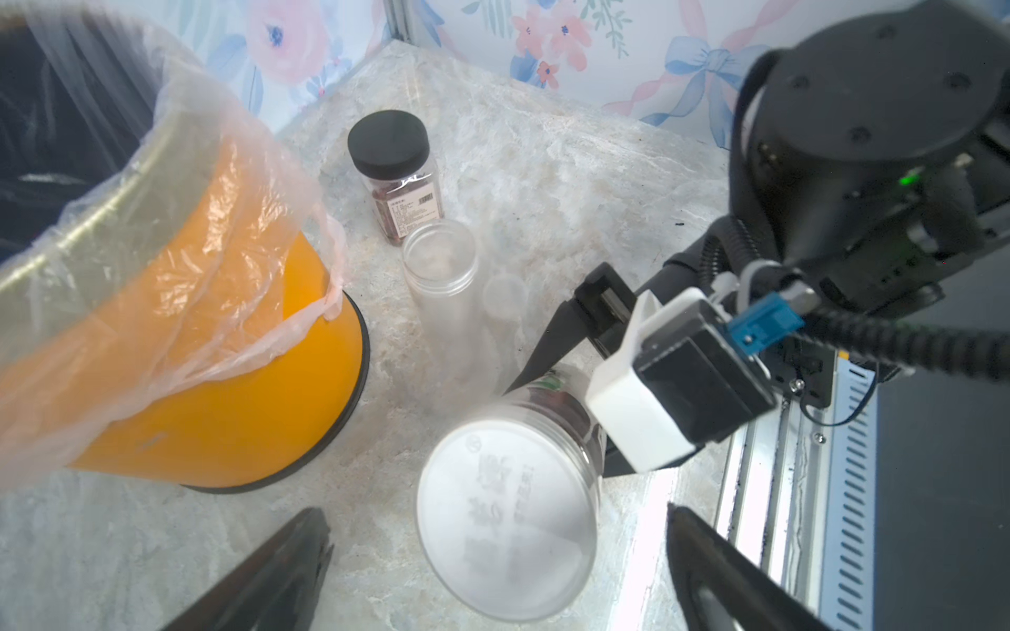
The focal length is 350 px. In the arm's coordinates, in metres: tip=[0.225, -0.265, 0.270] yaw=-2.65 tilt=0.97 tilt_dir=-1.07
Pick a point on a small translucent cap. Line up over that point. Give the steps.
Small translucent cap: at (505, 297)
Spot straight below the gripper: (499, 522)
Offset right in the picture ~ 0.007 m
Offset up in the picture ~ 0.227 m
Picture right, in the arm's axes = (cos(yaw), sin(yaw)) = (cos(-2.65), sin(-2.65)) = (-0.882, -0.472)
Picture up, in the arm's axes = (-sin(yaw), cos(yaw)) = (0.472, -0.882)
Move = offset right * picture right + offset up * picture up = 0.007 * (-0.882, -0.472) + 0.227 * (0.472, -0.882) = (0.101, -0.204) m
Goal = tip + move = (0.225, -0.265) + (0.101, -0.204) = (0.326, -0.469) m
Length of the move = sqrt(0.101**2 + (-0.204)**2) = 0.228 m
Lined up before the move (within 0.02 m)? 0.228 >= 0.02, so no
